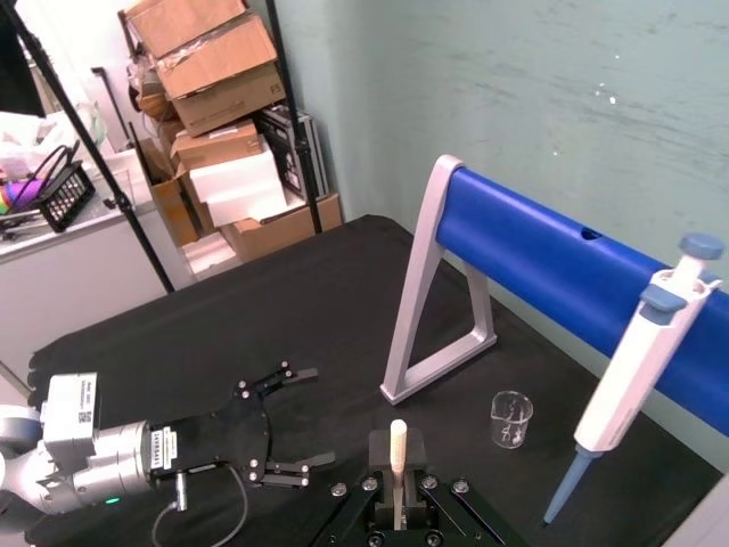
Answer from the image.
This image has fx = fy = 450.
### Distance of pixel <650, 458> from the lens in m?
0.442

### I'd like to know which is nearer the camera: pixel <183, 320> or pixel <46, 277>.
pixel <183, 320>

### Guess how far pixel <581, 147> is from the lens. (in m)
0.726

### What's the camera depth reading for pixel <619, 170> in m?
0.688

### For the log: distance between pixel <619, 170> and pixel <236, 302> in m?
0.622

